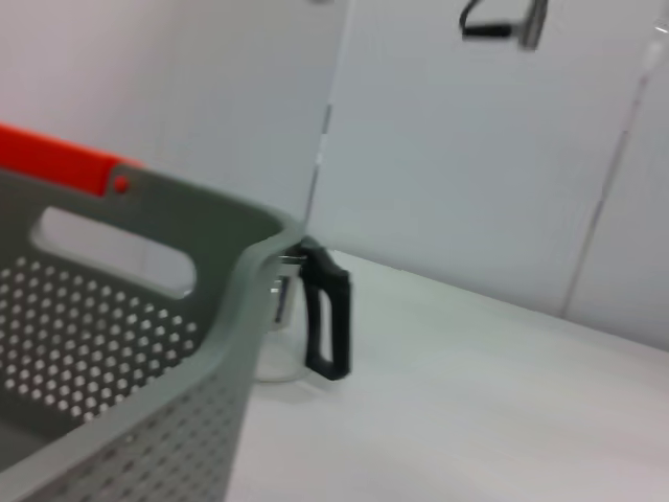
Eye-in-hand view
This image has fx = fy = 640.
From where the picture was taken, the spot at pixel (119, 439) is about 20 centimetres away.
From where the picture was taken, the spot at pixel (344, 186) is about 92 centimetres away.
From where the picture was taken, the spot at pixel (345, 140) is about 90 centimetres away.
